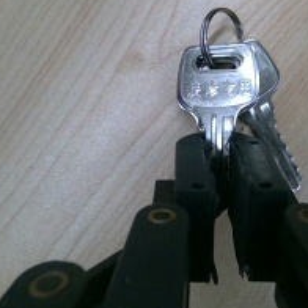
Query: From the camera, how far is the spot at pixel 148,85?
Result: approximately 12 centimeters
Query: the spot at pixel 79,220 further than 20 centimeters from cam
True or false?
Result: false
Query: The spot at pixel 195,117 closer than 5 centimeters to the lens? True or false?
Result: false
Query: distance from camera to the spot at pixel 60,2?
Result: approximately 12 centimeters
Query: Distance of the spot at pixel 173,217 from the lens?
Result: approximately 7 centimeters
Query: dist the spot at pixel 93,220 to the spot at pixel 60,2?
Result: approximately 8 centimeters
